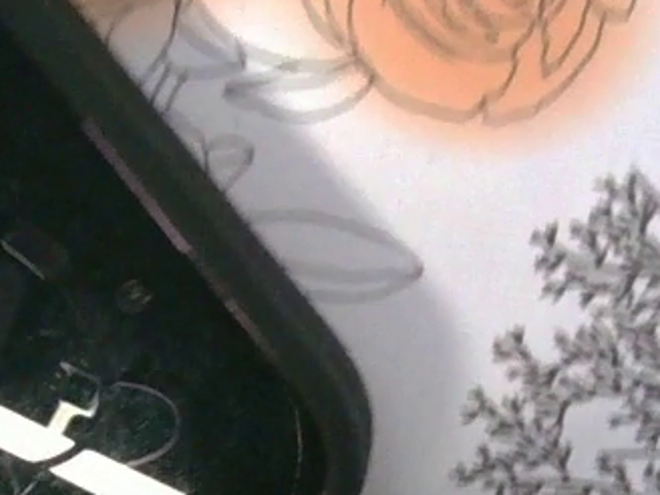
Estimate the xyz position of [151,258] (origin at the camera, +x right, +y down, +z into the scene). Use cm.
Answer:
(-1.7, 0.1, 8.4)

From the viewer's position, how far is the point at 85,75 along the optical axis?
82mm

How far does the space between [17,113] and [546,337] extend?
0.182 ft

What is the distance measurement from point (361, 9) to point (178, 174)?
2.3cm

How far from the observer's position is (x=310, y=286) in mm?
87

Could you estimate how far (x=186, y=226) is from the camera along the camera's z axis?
83 mm

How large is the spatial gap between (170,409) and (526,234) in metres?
0.039

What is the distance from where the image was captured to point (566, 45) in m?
0.079

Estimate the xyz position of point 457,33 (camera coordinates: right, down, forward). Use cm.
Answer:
(1.2, -1.9, 8.0)

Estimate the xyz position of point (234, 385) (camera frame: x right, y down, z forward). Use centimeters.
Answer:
(-1.0, 1.4, 8.6)

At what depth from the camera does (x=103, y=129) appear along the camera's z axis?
8.2cm

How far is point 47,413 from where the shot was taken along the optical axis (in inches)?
3.52

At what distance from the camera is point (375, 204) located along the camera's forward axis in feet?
0.277

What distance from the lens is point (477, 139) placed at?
0.082 metres

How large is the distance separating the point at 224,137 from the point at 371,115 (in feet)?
0.048

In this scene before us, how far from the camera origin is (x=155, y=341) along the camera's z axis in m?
0.086
